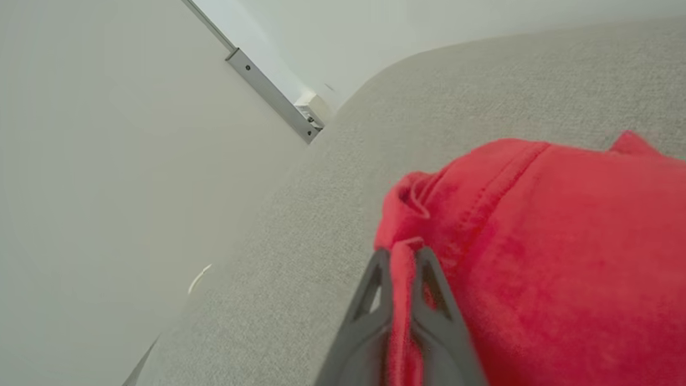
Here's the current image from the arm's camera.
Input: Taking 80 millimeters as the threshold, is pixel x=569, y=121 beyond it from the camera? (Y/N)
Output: Y
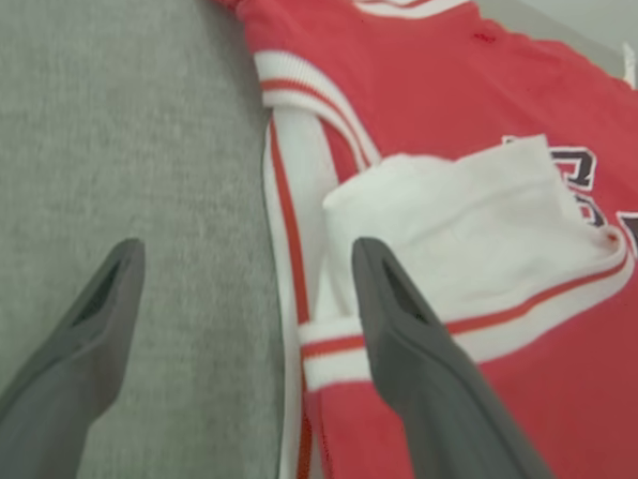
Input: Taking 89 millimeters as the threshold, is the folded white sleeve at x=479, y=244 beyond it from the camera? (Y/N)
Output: Y
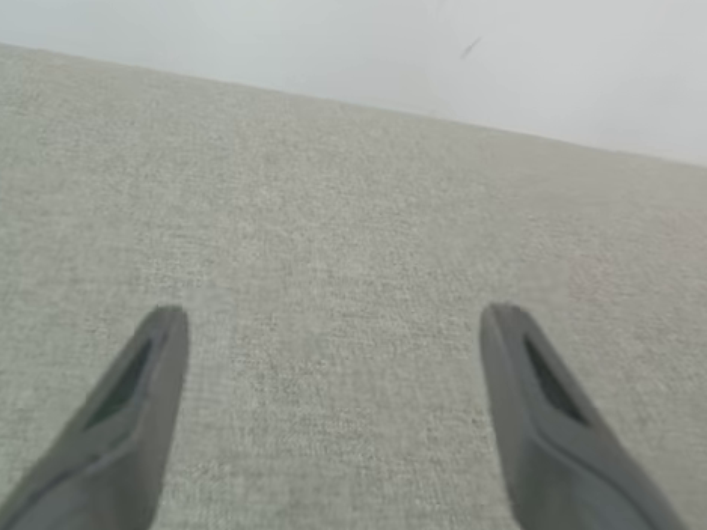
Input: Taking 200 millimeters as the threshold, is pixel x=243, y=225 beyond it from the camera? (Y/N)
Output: Y
